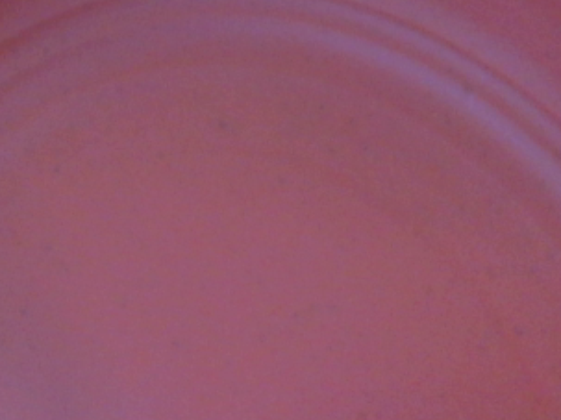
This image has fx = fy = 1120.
pixel (421, 119) depth estimate (metres) = 0.17
measured distance pixel (86, 36) to pixel (345, 67) (metres) = 0.05
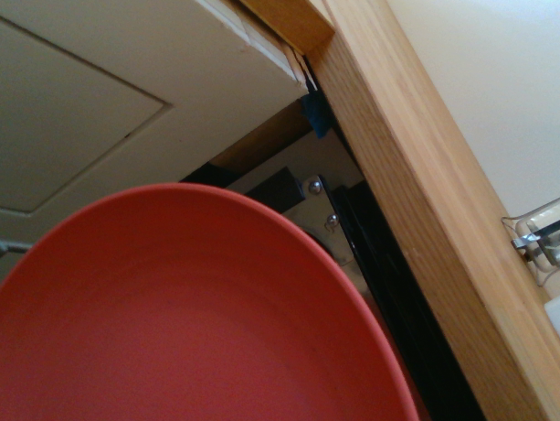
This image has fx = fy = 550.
pixel (529, 60) depth estimate (metres) = 0.94
measured distance pixel (26, 139) to pixel (369, 13) (metres) = 0.41
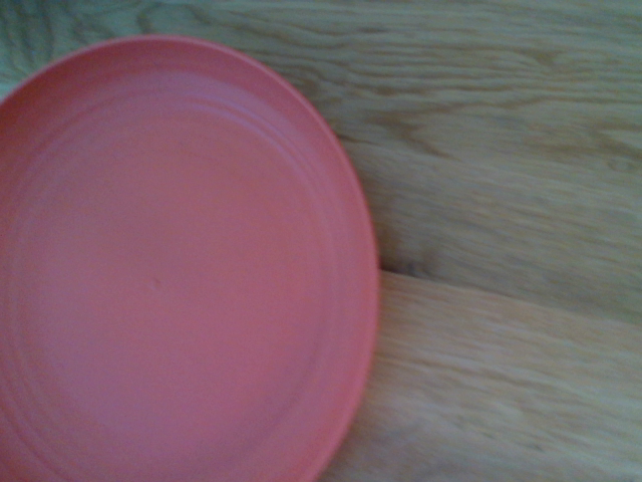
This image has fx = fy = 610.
pixel (521, 421) depth estimate (metres) = 0.23
measured distance pixel (520, 214) to pixel (398, 312) (metres) = 0.06
